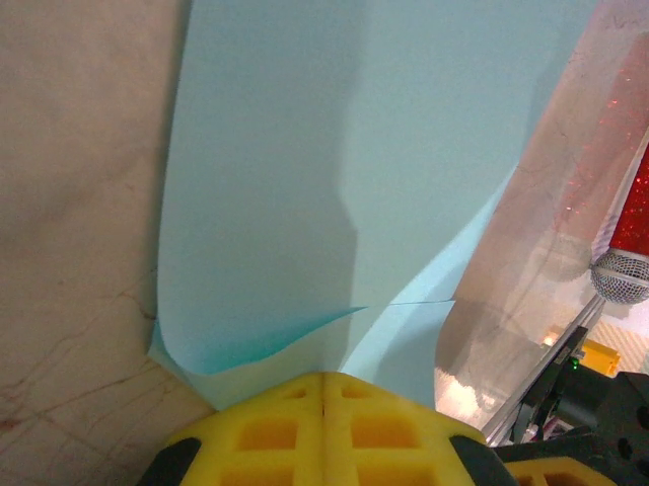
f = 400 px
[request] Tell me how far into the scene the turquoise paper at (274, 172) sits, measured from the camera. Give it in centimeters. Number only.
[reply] 6.2
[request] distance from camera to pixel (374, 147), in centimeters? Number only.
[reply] 7.7
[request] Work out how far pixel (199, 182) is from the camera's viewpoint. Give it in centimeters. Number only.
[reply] 5.4
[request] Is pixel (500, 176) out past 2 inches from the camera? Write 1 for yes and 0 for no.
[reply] 1
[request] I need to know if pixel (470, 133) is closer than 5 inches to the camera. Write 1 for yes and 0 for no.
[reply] 1
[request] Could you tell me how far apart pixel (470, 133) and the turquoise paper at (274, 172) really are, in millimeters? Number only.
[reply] 65
